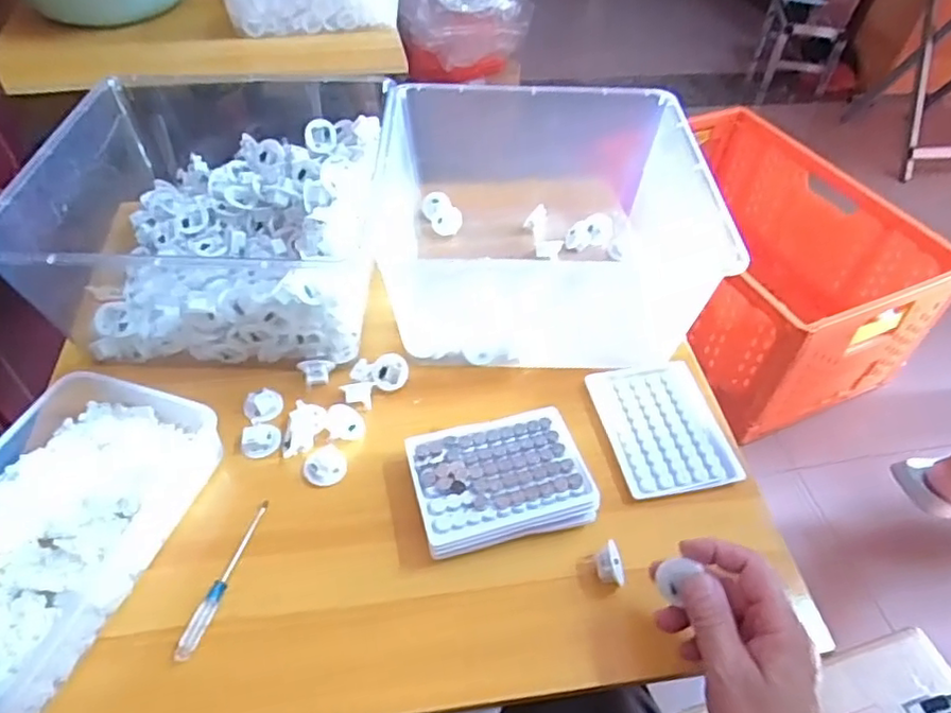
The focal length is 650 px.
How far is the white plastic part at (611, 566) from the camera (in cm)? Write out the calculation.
Edge pixels: (608, 540), (621, 586)
Real size across the line of sight ≈ 3.6 cm
Size in pixels = √((621 − 608)² + (586 − 540)²) = 48 px
Depth = focal length × real size / size in pixels = 650 × 3.6 / 48 = 48.8 cm
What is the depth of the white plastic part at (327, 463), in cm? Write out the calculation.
Edge pixels: (303, 465), (347, 465)
Real size across the line of sight ≈ 3.7 cm
Size in pixels = 347 − 303 = 44 px
Depth = focal length × real size / size in pixels = 650 × 3.7 / 44 = 54.7 cm
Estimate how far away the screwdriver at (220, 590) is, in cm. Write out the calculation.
Edge pixels: (268, 501), (177, 661)
Real size across the line of sight ≈ 13.5 cm
Size in pixels = √((268 − 177)² + (661 − 501)²) = 184 px
Depth = focal length × real size / size in pixels = 650 × 13.5 / 184 = 47.7 cm
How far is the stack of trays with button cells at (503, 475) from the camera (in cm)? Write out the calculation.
Edge pixels: (416, 500), (583, 460)
Real size across the line of sight ≈ 13.9 cm
Size in pixels = √((583 − 416)² + (500 − 460)²) = 172 px
Depth = focal length × real size / size in pixels = 650 × 13.9 / 172 = 52.5 cm
